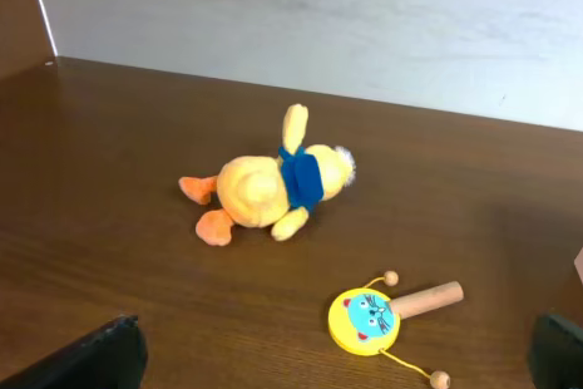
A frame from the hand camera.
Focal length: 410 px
If the gripper's fingertips can travel only 300 mm, is the wooden handle out of reach?
nope
Does a forward translation of 60 mm leave the gripper's fingertips short of the point level with the yellow cat-face rattle drum?
yep
Determine whether the gripper fingers lie to the left or right of the yellow cat-face rattle drum in image coordinates.
left
